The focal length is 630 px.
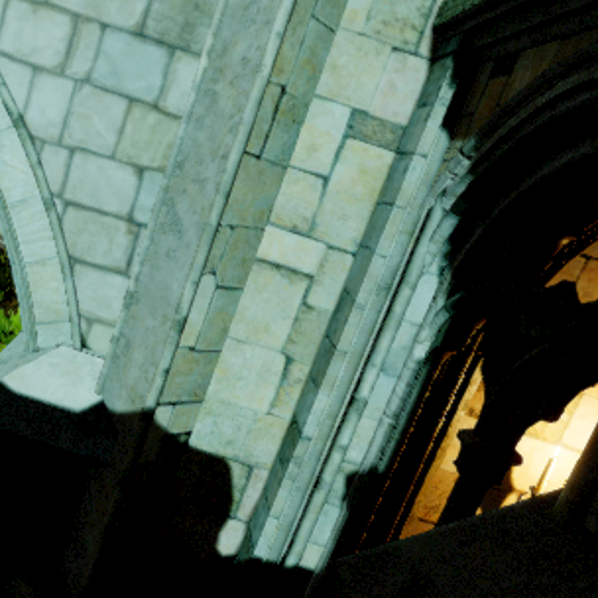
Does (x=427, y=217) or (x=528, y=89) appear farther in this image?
(x=427, y=217)

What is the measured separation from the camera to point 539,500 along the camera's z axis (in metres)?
1.88

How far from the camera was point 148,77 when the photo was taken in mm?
4424

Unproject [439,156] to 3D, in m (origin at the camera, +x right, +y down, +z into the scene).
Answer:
(0.83, -0.89, 4.19)

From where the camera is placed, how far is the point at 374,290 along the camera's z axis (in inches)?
170

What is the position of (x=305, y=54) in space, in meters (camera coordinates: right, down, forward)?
(0.02, -1.59, 4.17)

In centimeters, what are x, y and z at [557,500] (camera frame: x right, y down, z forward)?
(65, 53, 183)

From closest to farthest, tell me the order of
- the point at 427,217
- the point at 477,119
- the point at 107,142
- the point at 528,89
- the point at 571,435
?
the point at 528,89
the point at 477,119
the point at 427,217
the point at 107,142
the point at 571,435

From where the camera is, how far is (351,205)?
461 centimetres

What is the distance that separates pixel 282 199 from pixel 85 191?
147cm

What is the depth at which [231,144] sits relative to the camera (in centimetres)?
398

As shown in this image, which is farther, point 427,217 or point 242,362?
point 242,362

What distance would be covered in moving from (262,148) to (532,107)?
61.9 inches

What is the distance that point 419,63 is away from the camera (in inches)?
176

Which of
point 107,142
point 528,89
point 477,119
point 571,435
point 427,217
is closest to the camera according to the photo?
point 528,89

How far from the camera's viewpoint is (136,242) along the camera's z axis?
4.67 meters

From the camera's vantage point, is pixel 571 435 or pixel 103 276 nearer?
pixel 103 276

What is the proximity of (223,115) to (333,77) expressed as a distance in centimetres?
85

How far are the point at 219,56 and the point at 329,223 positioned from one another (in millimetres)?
1377

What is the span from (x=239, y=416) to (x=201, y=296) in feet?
3.57

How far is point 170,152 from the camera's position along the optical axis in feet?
15.0

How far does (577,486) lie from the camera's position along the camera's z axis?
1766 millimetres

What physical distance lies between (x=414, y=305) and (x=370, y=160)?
3.55 ft
